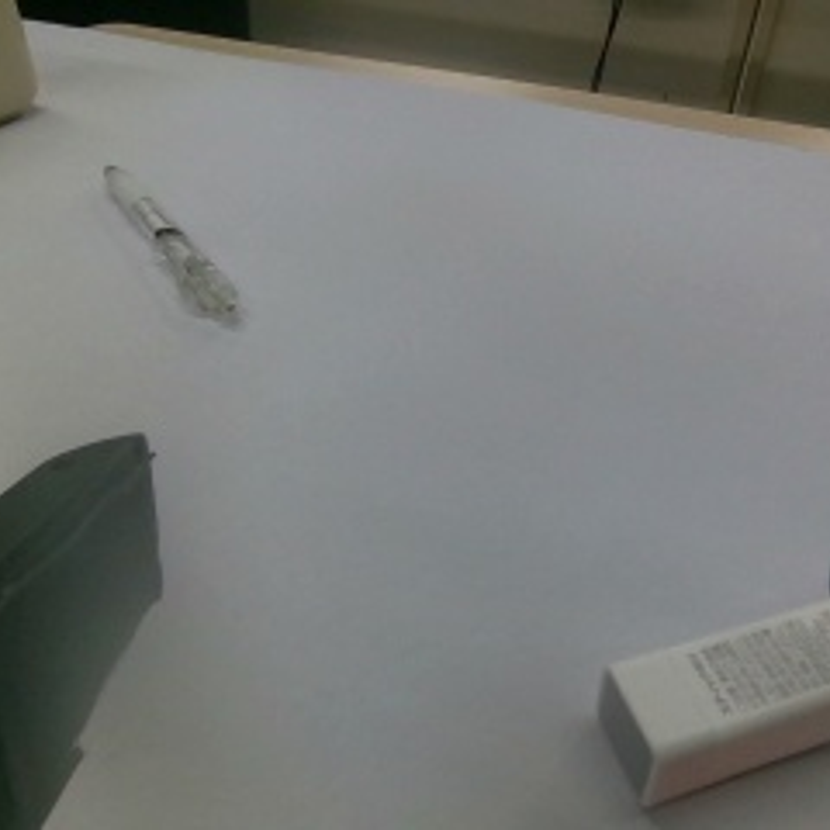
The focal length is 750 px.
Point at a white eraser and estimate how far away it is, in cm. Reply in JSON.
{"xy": [721, 703], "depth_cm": 12.9}
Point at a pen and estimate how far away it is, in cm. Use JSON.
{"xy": [202, 281], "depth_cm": 27.5}
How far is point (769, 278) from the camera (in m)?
0.281
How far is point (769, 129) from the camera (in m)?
0.459
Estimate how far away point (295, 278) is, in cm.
28.0
